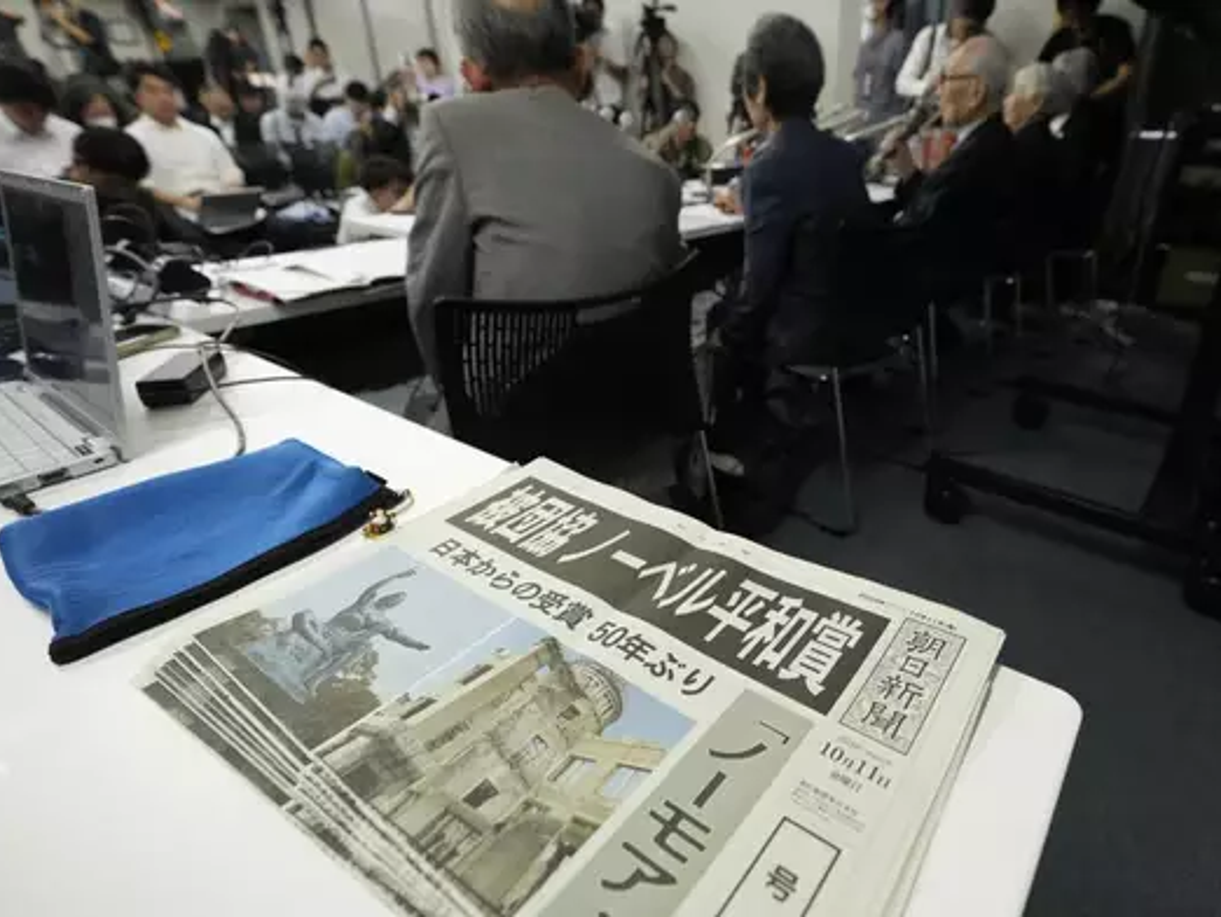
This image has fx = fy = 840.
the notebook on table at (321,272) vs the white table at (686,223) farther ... white table
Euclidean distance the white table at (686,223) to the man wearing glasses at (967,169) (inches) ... 34.0
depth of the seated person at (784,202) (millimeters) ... 2179
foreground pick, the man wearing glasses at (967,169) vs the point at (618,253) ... point at (618,253)
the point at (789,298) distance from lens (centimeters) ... 222.4
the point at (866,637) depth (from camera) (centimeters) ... 86.2
